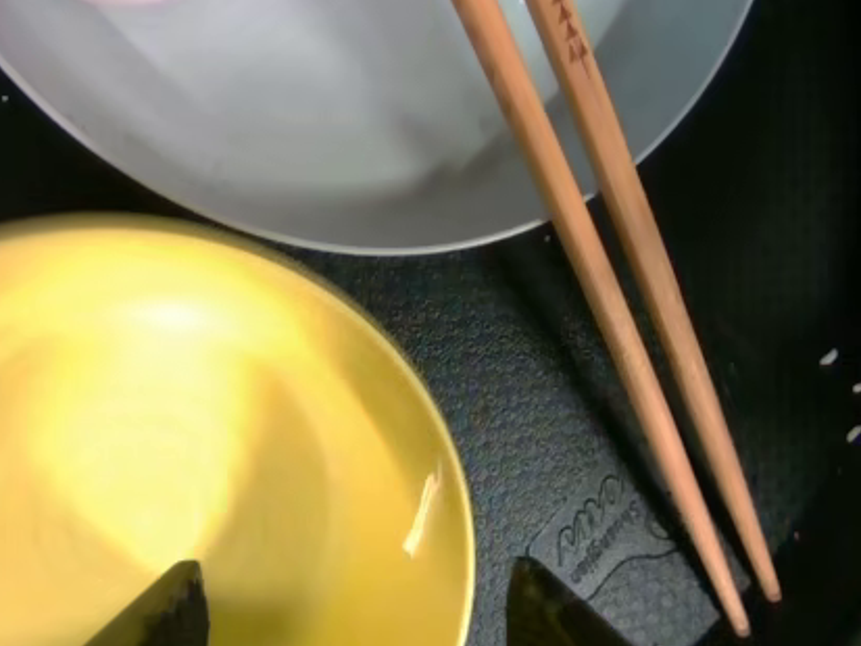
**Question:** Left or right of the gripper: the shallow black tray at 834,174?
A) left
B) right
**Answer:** B

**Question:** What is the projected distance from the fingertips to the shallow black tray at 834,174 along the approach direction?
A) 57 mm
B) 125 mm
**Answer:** B

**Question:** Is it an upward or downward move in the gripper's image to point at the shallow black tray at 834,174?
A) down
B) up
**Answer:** B

